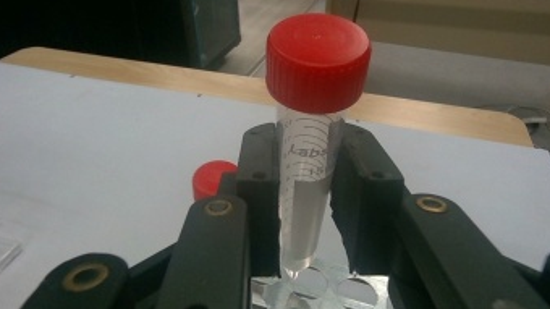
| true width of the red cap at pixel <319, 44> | 2cm. |
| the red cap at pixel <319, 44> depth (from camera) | 6cm. |
